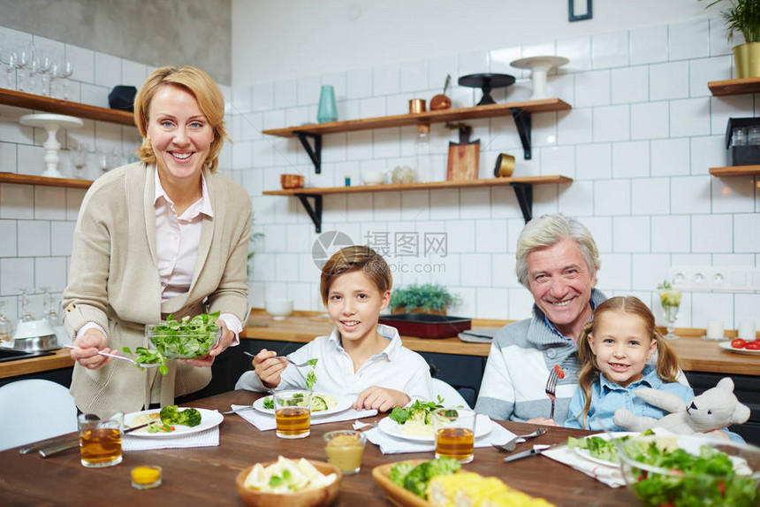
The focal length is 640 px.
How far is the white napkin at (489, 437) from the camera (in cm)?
133.2
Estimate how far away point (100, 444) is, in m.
1.184
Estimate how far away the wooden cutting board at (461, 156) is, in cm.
321.3
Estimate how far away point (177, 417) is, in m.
1.426
